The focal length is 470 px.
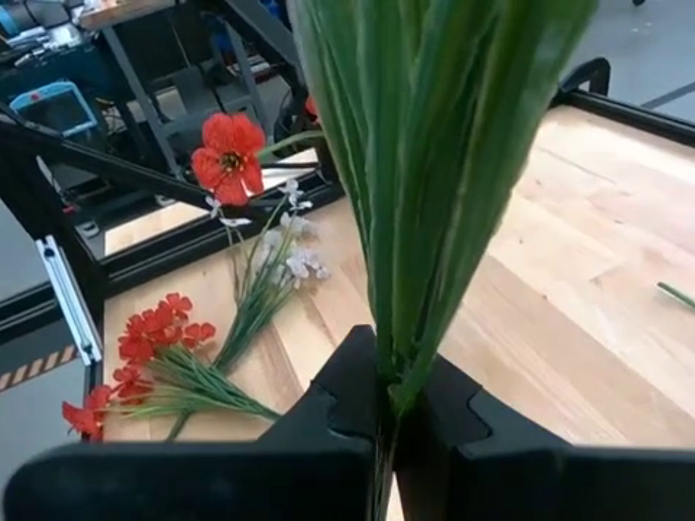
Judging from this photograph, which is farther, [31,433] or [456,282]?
[31,433]

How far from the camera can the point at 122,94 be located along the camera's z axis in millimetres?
2337

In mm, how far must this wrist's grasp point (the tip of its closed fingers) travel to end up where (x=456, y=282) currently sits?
38

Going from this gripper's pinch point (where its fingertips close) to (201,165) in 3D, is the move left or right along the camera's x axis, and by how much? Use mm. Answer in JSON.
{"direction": "left", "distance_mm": 72}

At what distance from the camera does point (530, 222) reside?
0.523m

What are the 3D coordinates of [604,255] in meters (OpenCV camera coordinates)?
(0.252, -0.005, 0.460)

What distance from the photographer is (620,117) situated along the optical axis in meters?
0.643

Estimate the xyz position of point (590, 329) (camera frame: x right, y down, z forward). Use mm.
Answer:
(206, 58, 397)

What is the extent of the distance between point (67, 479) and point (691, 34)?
3905mm

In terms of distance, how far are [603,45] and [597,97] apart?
3006mm

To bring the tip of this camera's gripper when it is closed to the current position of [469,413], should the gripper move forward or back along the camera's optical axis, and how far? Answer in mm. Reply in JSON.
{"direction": "back", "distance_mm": 44}

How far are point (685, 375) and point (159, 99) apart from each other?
3096mm

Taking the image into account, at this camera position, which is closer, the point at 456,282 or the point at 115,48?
the point at 456,282

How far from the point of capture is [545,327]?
0.408 metres

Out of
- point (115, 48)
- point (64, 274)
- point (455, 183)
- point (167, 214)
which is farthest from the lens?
point (115, 48)

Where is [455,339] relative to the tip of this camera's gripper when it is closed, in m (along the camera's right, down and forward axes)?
(0.088, 0.052, 0.313)

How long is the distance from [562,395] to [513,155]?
0.342 meters

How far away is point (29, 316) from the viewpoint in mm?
562

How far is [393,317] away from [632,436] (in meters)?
0.327

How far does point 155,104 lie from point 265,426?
2616mm

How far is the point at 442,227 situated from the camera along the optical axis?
7.2 centimetres

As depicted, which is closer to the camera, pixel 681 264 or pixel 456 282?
pixel 456 282

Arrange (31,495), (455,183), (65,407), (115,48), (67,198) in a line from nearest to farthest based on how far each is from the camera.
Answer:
(31,495) → (455,183) → (65,407) → (115,48) → (67,198)

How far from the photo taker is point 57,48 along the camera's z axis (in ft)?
6.847

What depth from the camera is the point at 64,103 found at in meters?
2.144

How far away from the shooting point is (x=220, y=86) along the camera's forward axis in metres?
2.963

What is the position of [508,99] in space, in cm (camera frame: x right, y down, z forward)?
(2.2, -2.2, 6.4)
